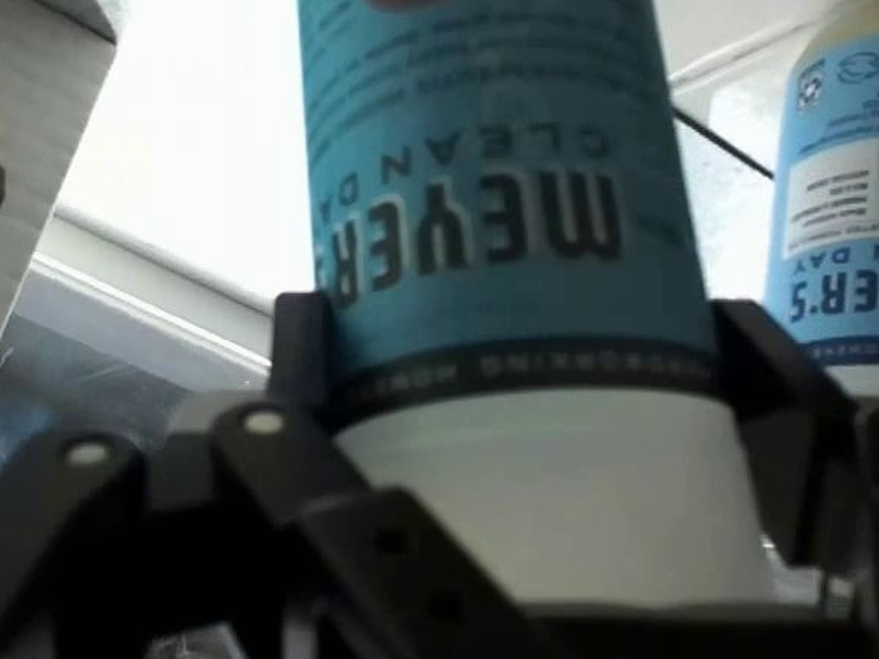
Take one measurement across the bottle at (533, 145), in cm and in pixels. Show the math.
Physical size ≈ 5.2 cm
Edges: (310, 189), (672, 118)
Apparent size = √((672 - 310)² + (189 - 118)²) = 369 px
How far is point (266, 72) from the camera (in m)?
0.393
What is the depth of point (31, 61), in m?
0.384
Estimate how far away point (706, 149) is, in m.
0.363
